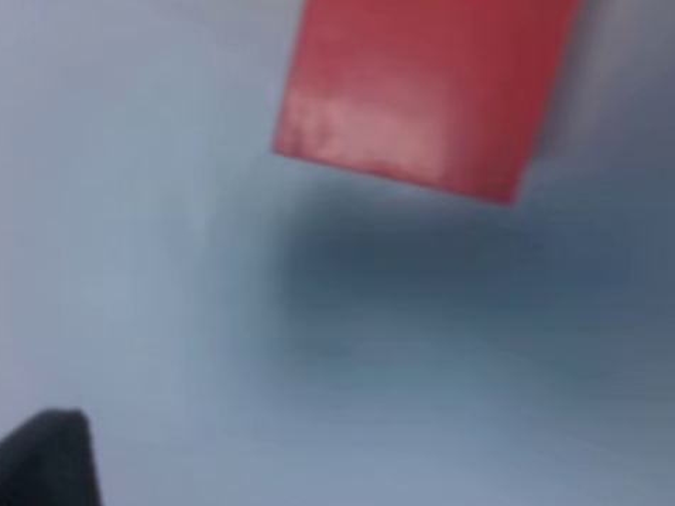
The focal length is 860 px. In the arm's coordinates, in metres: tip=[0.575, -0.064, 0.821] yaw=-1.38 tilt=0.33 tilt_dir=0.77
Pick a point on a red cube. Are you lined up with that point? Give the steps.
Red cube: pixel (432, 41)
Spot straight below the gripper: (432, 335)
Error right in the image ≈ 0.003 m
Error up in the image ≈ 0.057 m
Image right, in the arm's axes = (cos(yaw), sin(yaw)) = (cos(-1.38), sin(-1.38)) = (0.190, -0.982)
Image up, in the arm's axes = (-sin(yaw), cos(yaw)) = (0.982, 0.190)
Move = error right · image right + error up · image up = 0.003 · (0.190, -0.982) + 0.057 · (0.982, 0.190) = (0.057, 0.008) m
New position = tip + move = (0.575, -0.064) + (0.057, 0.008) = (0.632, -0.056) m
Length of the move = √(0.057² + 0.008²) = 0.058 m
Lined up (within 0.02 m)? 0.058 ≥ 0.02, so no
